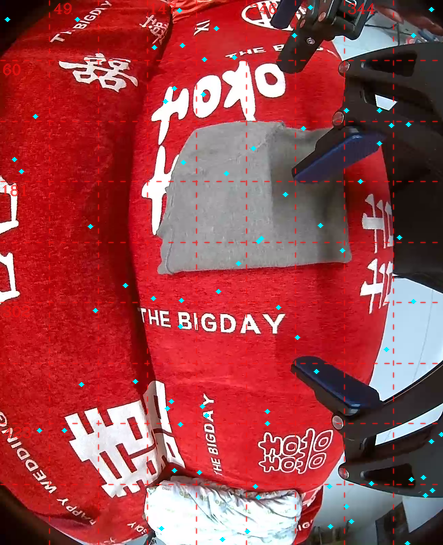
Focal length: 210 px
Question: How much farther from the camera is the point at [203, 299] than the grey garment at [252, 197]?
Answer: 8.6 cm

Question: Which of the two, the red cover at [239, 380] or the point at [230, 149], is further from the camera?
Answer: the red cover at [239, 380]

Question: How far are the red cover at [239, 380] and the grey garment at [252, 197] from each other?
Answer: 32.8 cm

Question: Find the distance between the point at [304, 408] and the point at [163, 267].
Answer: 37.7 cm

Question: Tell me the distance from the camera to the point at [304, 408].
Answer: 34.0 cm

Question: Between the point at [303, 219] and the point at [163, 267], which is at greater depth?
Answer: the point at [163, 267]

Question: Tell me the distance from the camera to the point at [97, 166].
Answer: 28.6 cm

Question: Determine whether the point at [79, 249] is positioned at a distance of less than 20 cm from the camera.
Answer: no

